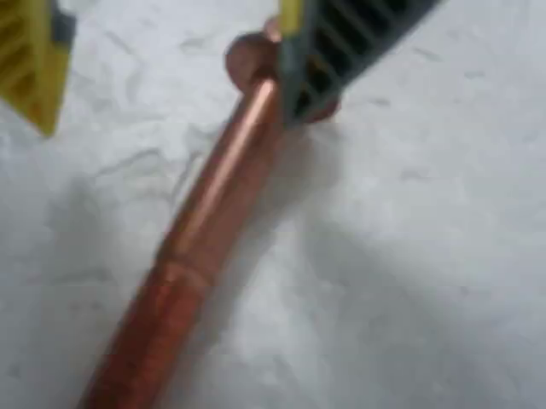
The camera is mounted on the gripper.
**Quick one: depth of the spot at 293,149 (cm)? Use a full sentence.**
From the lens, the spot at 293,149 is about 14.2 cm away.

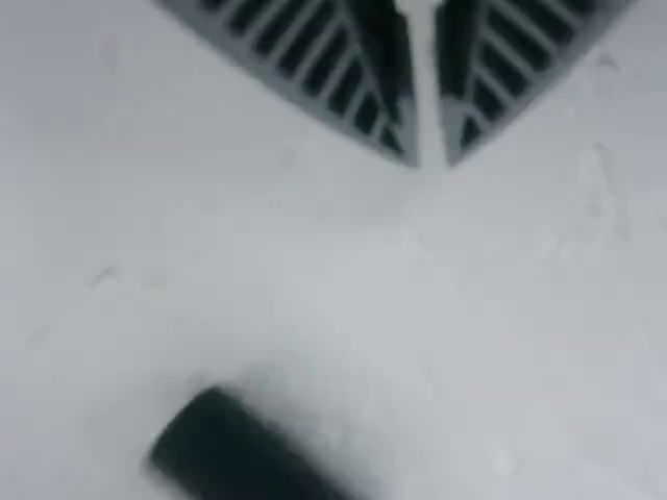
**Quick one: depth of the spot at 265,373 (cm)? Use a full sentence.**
From the lens, the spot at 265,373 is about 15.5 cm away.

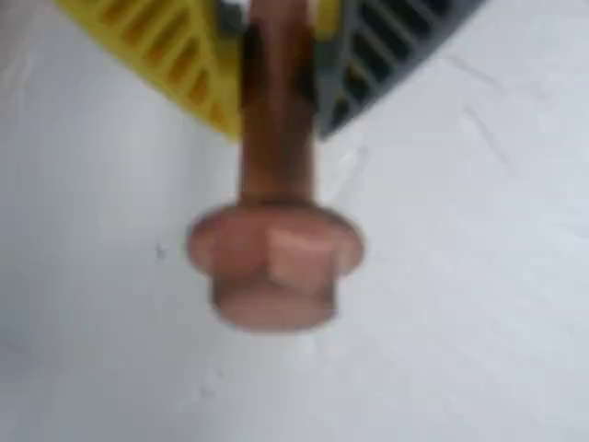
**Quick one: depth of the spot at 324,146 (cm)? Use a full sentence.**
From the lens, the spot at 324,146 is about 17.0 cm away.

